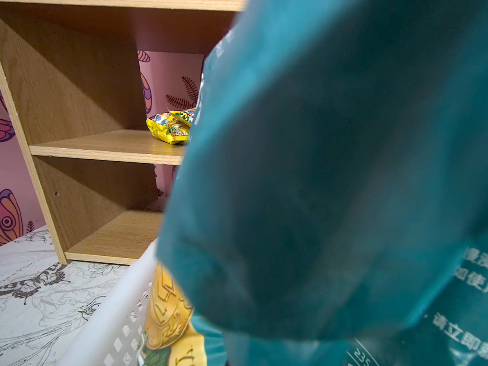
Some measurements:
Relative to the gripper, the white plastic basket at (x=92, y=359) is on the left.
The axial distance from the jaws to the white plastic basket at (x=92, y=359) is 1.5 centimetres.
